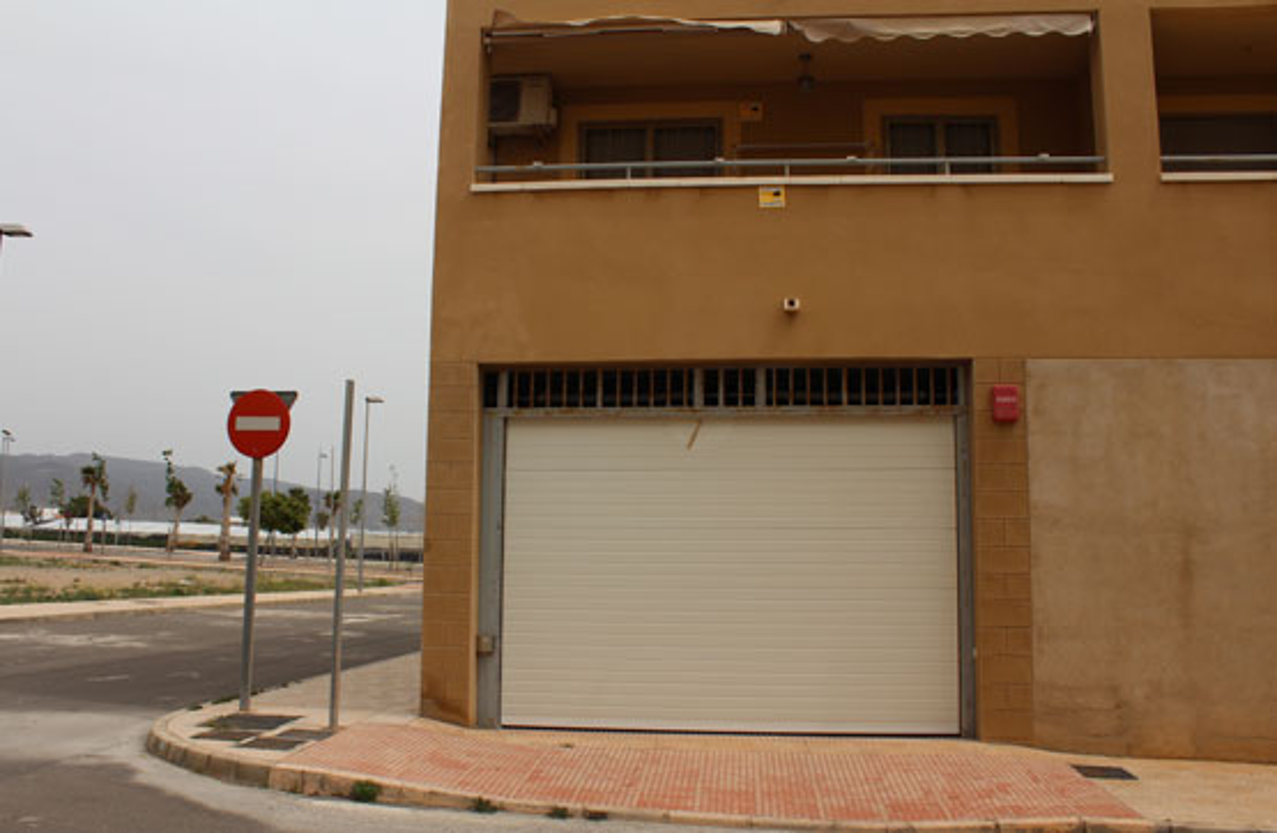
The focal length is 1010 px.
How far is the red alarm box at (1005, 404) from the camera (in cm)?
911.7
